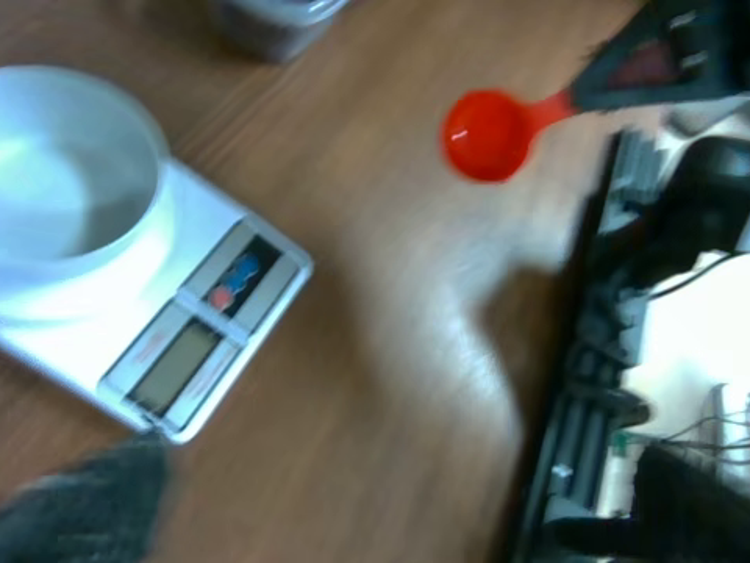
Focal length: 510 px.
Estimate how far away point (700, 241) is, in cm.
37.9
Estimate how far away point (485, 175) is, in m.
0.321
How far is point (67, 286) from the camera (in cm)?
28.7
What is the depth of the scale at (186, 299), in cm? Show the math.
Actual size ~ 15.8 cm
Opposite edges: (43, 371), (183, 166)
Apparent size = sqrt((183 - 43)**2 + (371 - 166)**2) = 248 px
Distance from the camera = focal length * actual size / apparent size = 510 * 15.8 / 248 = 32.5 cm
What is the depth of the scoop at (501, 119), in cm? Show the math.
Actual size ~ 4.9 cm
Opposite edges: (475, 91), (529, 148)
Apparent size = sqrt((529 - 475)**2 + (148 - 91)**2) = 79 px
Distance from the camera = focal length * actual size / apparent size = 510 * 4.9 / 79 = 31.6 cm
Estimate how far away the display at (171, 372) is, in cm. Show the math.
Actual size ~ 5.9 cm
Opposite edges: (144, 407), (207, 327)
Apparent size = sqrt((207 - 144)**2 + (407 - 327)**2) = 102 px
Distance from the camera = focal length * actual size / apparent size = 510 * 5.9 / 102 = 29.5 cm
